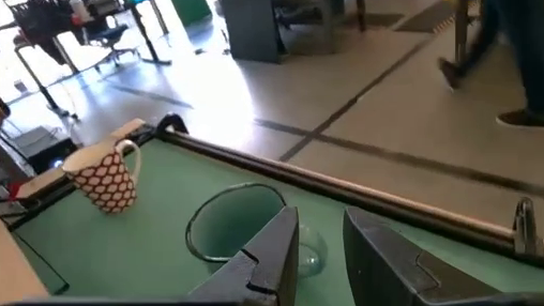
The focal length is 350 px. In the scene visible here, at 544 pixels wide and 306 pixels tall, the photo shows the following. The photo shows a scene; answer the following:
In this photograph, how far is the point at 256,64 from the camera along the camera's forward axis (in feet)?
9.160

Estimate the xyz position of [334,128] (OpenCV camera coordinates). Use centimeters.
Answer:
(34.8, -13.2, 190.9)

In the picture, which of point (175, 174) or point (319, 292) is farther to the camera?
point (175, 174)

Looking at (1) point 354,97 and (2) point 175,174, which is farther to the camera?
(1) point 354,97

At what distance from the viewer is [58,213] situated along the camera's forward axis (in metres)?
0.486

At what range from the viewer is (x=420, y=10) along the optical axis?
3097 millimetres

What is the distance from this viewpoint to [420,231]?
36.0 cm

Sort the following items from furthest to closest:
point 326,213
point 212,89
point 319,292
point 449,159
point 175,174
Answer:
1. point 212,89
2. point 449,159
3. point 175,174
4. point 326,213
5. point 319,292

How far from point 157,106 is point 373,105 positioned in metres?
1.489

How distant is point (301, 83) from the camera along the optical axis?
2.404 meters

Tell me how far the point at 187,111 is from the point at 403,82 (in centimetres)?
141.9

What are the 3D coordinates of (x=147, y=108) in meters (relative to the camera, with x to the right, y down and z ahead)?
(-0.878, -0.312, 2.527)

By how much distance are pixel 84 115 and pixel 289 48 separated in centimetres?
165.7

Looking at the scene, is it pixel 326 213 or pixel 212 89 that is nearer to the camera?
pixel 326 213

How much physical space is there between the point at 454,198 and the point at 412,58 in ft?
4.416

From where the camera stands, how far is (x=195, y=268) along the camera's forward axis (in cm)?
37.3

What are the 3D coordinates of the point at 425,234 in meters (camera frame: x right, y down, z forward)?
(0.163, 0.087, 0.355)

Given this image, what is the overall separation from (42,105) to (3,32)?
1.980 ft

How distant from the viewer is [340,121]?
195.5cm

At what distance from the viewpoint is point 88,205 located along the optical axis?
1.598 feet

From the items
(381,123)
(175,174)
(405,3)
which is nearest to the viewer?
(175,174)

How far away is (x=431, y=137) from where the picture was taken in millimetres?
1698

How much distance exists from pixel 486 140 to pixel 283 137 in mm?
1028
